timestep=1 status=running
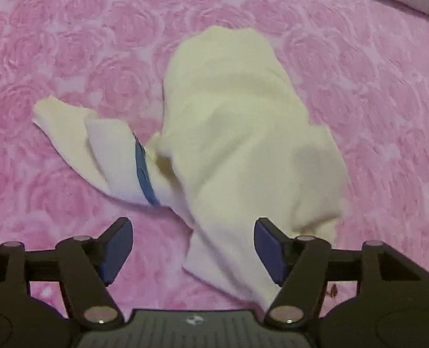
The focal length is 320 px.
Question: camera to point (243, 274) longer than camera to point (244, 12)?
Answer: no

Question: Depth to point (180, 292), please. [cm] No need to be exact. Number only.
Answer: 41

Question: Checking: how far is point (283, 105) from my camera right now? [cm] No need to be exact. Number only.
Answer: 53

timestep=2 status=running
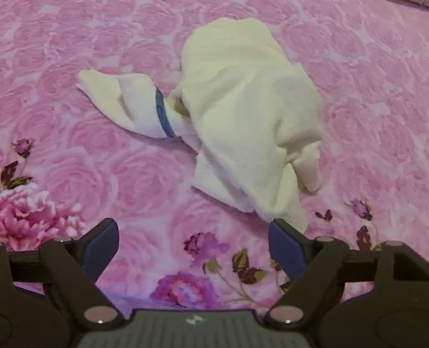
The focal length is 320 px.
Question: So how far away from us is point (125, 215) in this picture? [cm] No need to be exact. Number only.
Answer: 49

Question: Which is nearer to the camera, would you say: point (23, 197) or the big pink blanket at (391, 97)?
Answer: point (23, 197)

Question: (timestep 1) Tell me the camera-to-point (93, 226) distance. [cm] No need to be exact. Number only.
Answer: 42

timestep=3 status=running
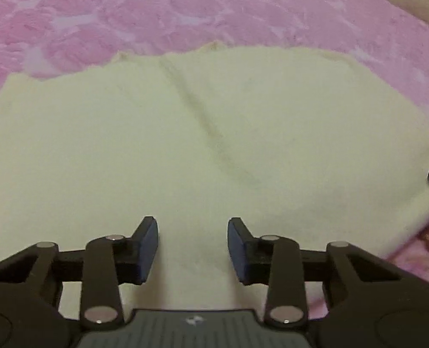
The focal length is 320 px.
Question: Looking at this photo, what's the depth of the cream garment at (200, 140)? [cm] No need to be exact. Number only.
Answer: 24

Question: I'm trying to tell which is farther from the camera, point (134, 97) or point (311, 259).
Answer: point (134, 97)

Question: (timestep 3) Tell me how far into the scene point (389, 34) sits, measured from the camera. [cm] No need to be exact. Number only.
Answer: 59

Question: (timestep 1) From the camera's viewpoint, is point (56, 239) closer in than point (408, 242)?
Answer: yes

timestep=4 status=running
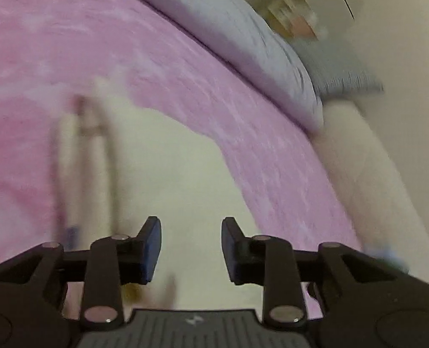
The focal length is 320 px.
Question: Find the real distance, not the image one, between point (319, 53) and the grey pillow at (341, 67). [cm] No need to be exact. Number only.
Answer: 13

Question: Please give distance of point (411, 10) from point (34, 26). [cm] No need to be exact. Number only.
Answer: 193

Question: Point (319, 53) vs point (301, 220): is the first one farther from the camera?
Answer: yes

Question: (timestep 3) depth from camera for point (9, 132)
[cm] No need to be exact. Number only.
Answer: 22

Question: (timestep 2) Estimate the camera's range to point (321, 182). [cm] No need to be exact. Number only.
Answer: 53

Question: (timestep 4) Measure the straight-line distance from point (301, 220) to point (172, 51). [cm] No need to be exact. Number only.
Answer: 47

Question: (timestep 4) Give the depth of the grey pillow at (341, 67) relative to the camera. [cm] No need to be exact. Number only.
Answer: 132

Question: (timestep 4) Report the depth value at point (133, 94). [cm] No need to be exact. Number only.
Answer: 43

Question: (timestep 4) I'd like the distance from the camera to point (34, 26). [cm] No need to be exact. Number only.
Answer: 31

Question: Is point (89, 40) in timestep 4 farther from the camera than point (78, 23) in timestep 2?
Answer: no

